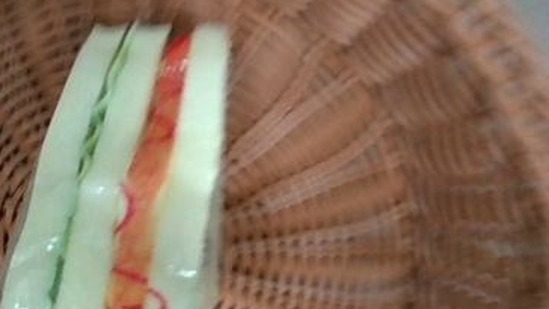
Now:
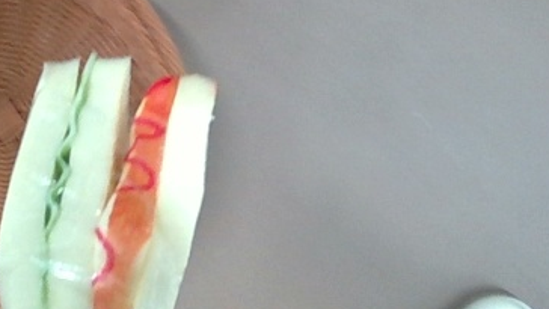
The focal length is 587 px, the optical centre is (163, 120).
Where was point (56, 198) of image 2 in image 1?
moved
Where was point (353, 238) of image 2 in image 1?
out of view
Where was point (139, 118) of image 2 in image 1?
moved
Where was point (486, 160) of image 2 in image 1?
out of view
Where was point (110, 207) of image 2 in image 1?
moved
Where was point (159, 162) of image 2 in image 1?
moved
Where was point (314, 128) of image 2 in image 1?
out of view
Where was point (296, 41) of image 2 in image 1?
out of view
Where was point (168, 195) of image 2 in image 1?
moved
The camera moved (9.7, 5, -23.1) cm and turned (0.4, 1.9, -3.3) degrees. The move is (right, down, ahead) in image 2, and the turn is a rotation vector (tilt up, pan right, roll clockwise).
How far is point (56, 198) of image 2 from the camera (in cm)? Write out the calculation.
Same point in image 1: it moved, so can't triangulate
Depth by eye ≈ 13.9 cm
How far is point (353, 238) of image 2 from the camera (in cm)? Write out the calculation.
Same point in image 1: out of view, so can't triangulate
Depth by eye ≈ 47.0 cm
